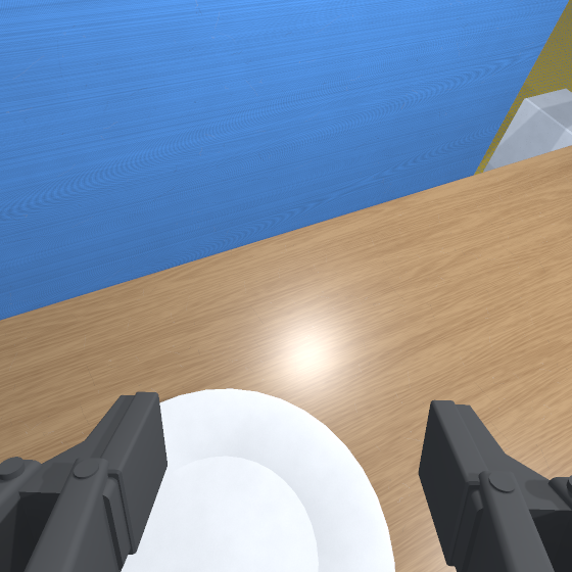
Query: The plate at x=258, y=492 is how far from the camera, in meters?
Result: 0.351 metres
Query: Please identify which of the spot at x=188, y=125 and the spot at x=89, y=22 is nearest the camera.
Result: the spot at x=89, y=22
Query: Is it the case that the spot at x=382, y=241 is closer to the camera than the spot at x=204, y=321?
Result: nope
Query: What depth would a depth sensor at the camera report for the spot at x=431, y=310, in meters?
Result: 0.474 metres
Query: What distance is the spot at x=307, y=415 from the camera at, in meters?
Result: 0.379 metres
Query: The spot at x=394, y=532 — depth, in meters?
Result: 0.345 metres
